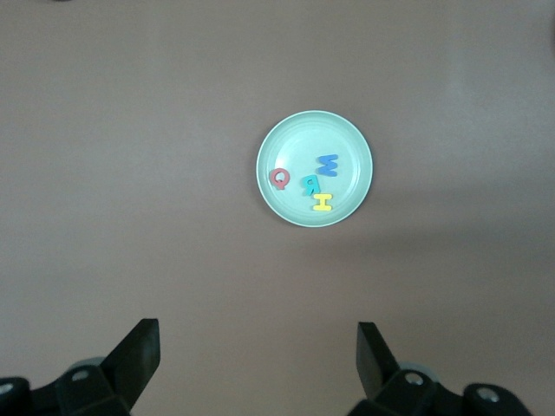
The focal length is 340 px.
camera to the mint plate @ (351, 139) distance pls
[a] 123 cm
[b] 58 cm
[b]
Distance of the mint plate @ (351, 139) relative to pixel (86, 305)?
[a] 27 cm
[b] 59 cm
[b]
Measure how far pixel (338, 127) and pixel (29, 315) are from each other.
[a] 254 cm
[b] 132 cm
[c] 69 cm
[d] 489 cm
[c]
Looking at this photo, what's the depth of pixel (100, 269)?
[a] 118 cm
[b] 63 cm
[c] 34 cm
[b]
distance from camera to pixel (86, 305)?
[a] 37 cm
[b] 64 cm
[b]
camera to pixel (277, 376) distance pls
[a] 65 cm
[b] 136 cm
[a]
